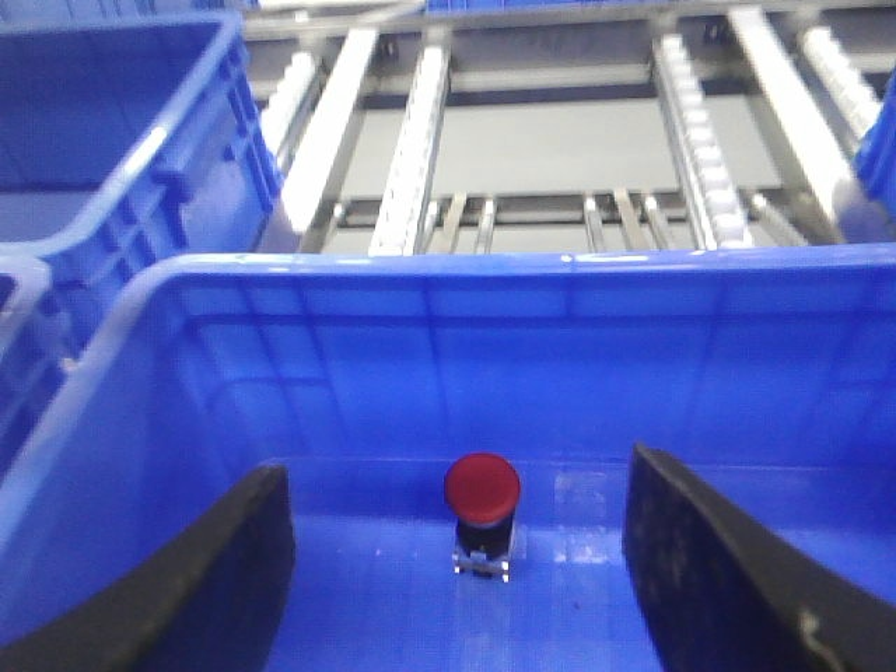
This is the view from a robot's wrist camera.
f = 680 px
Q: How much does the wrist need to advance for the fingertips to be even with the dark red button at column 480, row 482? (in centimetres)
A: 18.8
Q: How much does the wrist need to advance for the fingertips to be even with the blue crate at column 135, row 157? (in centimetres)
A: 33.0
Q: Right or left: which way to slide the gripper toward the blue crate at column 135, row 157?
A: left
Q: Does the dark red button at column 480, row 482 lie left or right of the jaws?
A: right
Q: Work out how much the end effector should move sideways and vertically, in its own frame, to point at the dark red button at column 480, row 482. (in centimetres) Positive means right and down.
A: (1.6, 12.1)
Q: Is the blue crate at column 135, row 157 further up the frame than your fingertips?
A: yes
